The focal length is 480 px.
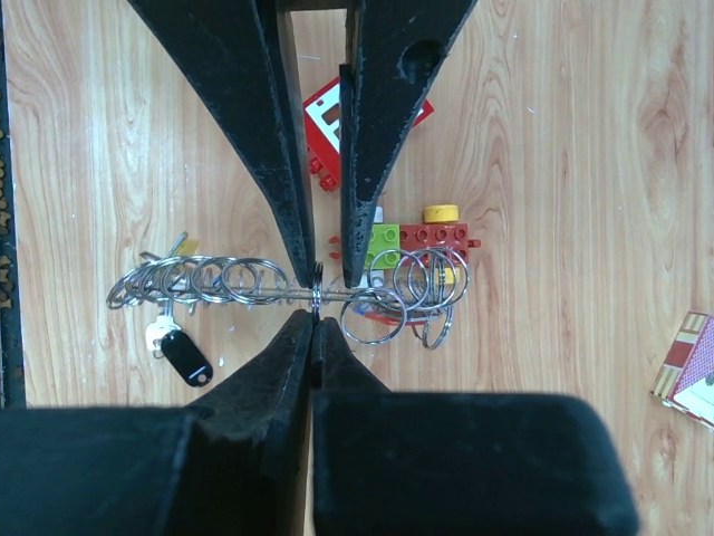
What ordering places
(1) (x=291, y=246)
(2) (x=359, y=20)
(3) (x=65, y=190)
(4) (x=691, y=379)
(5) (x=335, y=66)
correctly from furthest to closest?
(4) (x=691, y=379) → (5) (x=335, y=66) → (3) (x=65, y=190) → (1) (x=291, y=246) → (2) (x=359, y=20)

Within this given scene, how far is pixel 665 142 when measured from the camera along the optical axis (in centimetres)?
46.3

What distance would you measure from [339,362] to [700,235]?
0.508 m

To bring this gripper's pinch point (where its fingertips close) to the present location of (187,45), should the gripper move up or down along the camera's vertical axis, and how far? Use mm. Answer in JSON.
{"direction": "up", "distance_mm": 54}

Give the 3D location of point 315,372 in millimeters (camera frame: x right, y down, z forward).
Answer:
(-9, 22, 100)

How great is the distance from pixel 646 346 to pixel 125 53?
1.692 feet

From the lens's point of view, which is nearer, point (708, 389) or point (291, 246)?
point (291, 246)

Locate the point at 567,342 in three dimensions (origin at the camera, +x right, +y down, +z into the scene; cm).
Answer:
(19.0, 6.7, 44.3)

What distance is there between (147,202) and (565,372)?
1.261 feet

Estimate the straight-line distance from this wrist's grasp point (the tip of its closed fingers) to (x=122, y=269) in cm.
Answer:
25.0

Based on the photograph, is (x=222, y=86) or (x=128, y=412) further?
(x=222, y=86)

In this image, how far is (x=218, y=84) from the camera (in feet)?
0.280

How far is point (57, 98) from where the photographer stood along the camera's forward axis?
0.326 metres

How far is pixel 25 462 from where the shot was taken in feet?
0.100

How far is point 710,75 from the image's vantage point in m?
0.474

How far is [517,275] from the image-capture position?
16.80 inches

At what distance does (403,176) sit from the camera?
0.396 meters

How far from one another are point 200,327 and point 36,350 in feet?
0.375

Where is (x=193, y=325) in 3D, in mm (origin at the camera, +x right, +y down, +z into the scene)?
(-124, 43, 356)

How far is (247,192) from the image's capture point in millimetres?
363

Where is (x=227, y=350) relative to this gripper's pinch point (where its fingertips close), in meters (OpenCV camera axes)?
(-0.087, 0.046, 0.214)

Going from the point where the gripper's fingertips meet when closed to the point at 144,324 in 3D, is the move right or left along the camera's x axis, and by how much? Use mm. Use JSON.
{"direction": "left", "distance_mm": 144}

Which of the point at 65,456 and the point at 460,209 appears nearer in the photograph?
the point at 65,456

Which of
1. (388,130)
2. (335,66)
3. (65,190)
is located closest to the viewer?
(388,130)

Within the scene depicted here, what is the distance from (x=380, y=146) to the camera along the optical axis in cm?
10.2

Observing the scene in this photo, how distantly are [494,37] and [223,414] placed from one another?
0.428 m

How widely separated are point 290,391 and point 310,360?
2.0 centimetres
